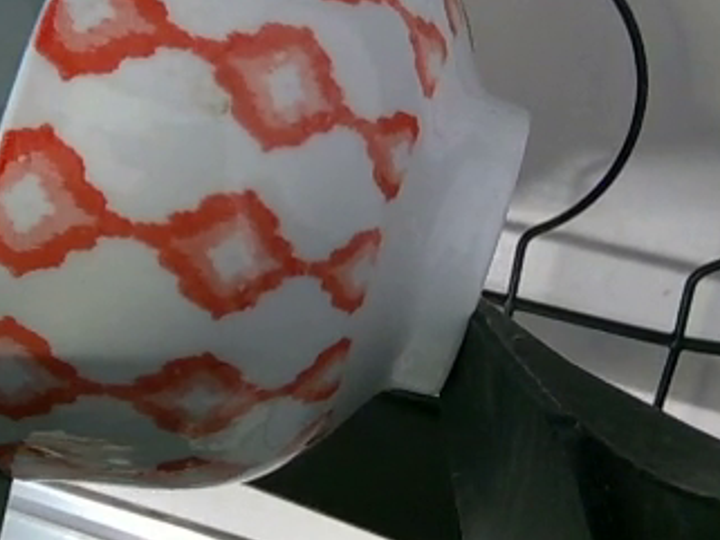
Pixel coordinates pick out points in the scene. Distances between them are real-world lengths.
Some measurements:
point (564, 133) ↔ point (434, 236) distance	9.9 centimetres
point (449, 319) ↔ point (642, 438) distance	4.2 centimetres
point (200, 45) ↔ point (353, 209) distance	2.6 centimetres
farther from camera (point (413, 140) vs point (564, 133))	point (564, 133)
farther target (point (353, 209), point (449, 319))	point (449, 319)
